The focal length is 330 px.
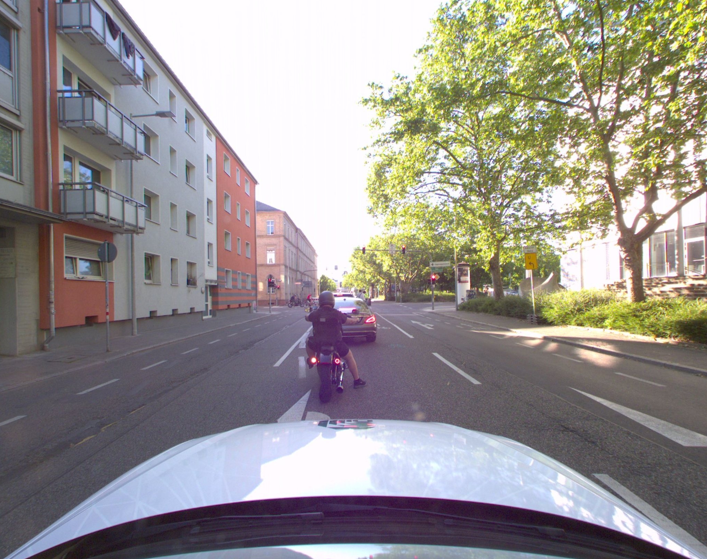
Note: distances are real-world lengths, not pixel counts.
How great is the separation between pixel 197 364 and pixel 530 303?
14.6 metres

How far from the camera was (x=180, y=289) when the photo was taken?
17.0 meters

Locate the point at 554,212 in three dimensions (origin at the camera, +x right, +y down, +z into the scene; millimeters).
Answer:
(10688, -3489, 18515)

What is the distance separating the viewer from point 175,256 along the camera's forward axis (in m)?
16.6

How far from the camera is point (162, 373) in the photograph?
6796 mm

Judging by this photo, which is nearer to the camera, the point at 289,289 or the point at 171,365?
the point at 171,365

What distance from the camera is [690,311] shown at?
9.36m

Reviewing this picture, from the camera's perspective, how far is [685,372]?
6.70 metres

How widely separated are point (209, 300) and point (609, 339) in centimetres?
2050

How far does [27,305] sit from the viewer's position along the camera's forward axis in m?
8.76

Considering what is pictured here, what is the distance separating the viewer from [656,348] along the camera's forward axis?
858 centimetres

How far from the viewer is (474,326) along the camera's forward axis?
1562 centimetres

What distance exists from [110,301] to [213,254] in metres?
10.1

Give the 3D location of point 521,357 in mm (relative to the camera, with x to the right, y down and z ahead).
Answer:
(3994, 1846, 8092)

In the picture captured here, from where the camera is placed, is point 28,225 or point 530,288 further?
point 530,288

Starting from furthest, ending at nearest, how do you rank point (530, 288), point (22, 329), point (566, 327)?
point (530, 288), point (566, 327), point (22, 329)

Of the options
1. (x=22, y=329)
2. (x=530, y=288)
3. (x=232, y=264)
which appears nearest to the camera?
(x=22, y=329)

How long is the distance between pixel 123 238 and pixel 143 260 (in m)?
1.41

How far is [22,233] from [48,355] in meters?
3.32

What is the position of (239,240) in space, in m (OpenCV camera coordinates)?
(-9.30, -3.11, 26.95)

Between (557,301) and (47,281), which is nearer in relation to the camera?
(47,281)

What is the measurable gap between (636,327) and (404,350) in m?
7.34

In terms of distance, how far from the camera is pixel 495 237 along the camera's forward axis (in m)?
21.3
